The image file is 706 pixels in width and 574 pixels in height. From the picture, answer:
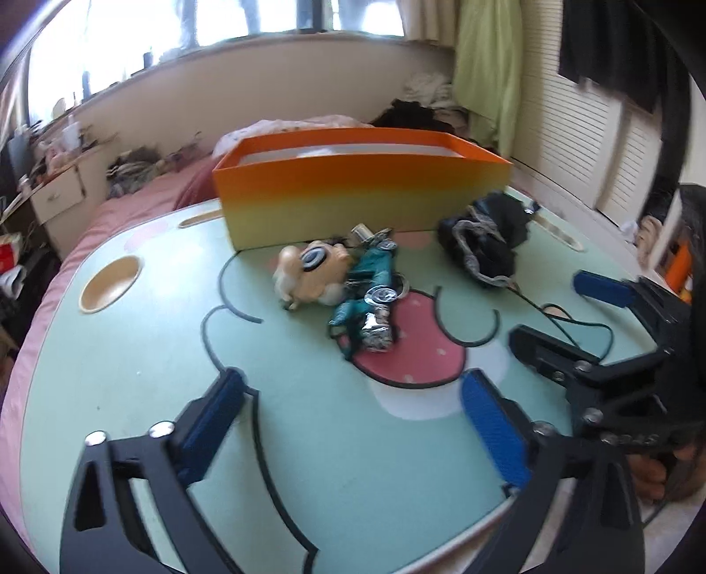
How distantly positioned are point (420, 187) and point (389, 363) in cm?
13.2

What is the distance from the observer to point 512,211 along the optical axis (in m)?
0.17

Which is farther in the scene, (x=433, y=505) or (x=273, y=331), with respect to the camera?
(x=273, y=331)

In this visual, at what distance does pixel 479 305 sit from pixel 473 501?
0.12 meters

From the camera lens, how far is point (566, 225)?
24.4cm

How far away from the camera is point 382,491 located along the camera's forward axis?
0.296 ft

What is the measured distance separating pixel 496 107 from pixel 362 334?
113.2 centimetres

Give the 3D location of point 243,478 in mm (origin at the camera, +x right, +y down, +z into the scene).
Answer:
(-44, 75, 94)

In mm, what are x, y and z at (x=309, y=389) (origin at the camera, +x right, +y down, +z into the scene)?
(-17, 41, 126)

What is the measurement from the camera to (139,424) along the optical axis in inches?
4.20

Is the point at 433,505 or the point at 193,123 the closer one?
the point at 433,505

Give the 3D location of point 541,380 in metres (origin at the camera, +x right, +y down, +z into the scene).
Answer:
(0.108, 0.043, 0.119)

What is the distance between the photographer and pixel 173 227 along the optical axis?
0.25 m

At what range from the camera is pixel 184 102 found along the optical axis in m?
0.78

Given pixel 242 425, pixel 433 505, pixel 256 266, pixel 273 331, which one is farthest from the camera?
pixel 256 266

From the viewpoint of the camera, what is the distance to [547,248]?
21.7 cm

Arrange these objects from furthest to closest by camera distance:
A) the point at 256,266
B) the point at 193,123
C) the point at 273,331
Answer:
1. the point at 193,123
2. the point at 256,266
3. the point at 273,331

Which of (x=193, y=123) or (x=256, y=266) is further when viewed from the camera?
(x=193, y=123)

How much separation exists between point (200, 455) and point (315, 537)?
0.06 metres

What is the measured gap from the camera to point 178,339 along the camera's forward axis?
0.15 metres

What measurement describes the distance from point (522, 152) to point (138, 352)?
1.25 metres

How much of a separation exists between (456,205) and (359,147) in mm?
127

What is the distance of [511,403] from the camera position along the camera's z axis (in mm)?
78
